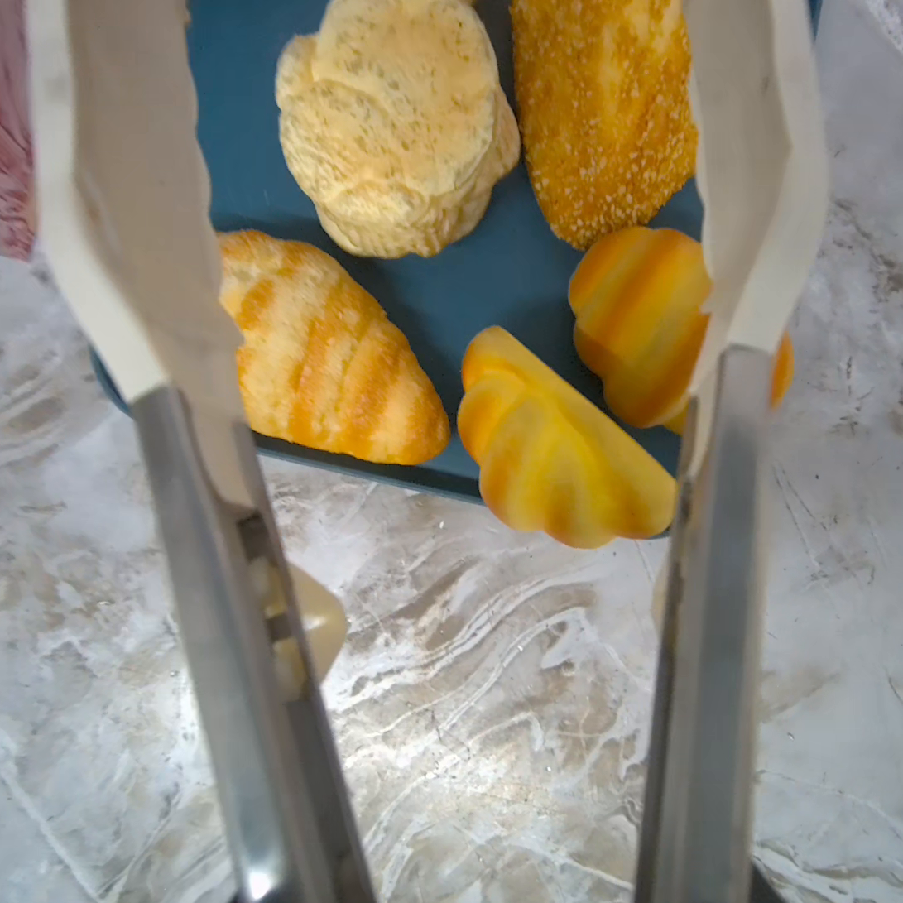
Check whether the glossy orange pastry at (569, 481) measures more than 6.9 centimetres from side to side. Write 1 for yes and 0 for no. 0
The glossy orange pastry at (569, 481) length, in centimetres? 7.4 centimetres
